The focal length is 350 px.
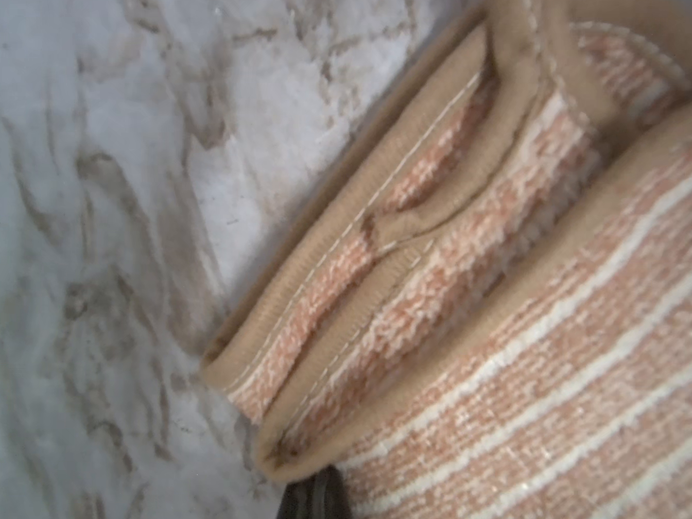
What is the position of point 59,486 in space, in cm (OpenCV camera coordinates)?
(-8.9, 6.6, 9.6)

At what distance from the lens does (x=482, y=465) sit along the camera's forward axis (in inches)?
3.01

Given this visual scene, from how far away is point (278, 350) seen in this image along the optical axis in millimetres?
83

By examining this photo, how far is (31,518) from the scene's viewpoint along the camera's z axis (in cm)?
9.8

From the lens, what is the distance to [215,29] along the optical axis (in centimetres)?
8.1

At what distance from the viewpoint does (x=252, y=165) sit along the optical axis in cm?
8.4

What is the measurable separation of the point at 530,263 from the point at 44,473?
145 millimetres

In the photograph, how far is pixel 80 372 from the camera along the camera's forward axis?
92mm

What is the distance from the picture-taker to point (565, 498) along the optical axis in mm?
74

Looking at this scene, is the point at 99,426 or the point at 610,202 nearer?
the point at 610,202

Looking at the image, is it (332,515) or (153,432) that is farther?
(153,432)

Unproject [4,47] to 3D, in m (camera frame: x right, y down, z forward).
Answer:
(-0.085, -0.049, 0.082)

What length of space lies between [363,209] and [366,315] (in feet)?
0.07

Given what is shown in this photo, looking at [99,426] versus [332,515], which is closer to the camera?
[332,515]

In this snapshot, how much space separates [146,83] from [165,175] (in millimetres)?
20

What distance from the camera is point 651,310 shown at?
7.0cm

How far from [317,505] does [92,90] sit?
0.11 metres

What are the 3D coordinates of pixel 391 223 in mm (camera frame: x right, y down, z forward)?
(9, -7, 75)

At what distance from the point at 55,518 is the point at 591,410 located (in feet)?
0.50

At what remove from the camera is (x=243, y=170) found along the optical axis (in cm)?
8.5

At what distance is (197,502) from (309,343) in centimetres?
6.2
